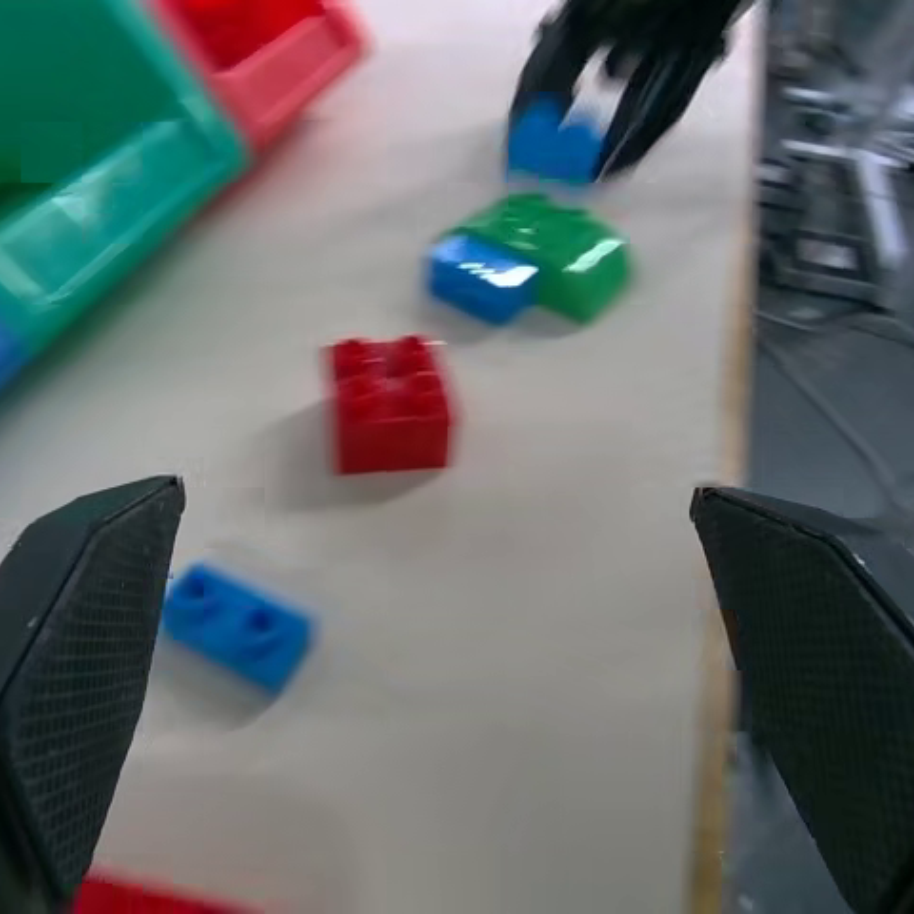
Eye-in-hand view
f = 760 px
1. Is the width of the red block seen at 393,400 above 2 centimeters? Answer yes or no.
yes
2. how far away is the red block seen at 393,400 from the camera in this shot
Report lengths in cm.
approximately 20 centimeters
